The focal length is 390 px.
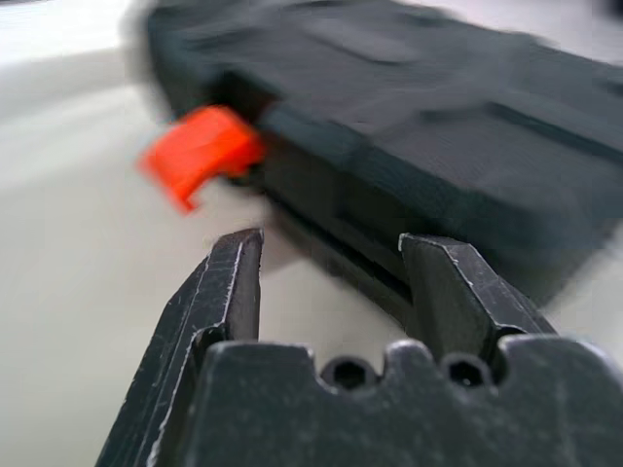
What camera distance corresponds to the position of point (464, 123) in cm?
12.5

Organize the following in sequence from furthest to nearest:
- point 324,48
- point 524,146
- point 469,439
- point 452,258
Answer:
point 324,48 → point 524,146 → point 452,258 → point 469,439

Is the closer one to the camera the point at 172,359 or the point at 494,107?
the point at 172,359

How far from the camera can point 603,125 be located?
12.6 cm

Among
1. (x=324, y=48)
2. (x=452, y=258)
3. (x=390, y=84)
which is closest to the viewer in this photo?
(x=452, y=258)

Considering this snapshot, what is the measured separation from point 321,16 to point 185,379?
0.188 meters

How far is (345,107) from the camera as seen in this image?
12.9cm

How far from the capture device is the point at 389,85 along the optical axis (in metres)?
0.141

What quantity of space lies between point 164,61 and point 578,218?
0.170 meters

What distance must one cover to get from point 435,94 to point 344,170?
49mm

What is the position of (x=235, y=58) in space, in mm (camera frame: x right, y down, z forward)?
(-29, -70, 157)

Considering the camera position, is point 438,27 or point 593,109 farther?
point 438,27

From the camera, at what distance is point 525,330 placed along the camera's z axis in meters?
0.063

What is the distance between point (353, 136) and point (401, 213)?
0.028 metres

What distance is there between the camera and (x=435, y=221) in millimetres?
102

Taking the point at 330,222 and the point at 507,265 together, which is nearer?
the point at 507,265

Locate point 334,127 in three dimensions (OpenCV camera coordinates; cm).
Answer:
(0.8, -3.2, 12.1)

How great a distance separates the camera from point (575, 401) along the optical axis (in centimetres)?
5.0

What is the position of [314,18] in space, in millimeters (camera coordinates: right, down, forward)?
(4, -104, 189)

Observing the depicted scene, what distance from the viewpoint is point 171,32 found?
173mm

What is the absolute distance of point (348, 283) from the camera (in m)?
0.155

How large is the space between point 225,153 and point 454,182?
7.6 centimetres

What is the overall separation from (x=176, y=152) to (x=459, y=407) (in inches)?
4.72
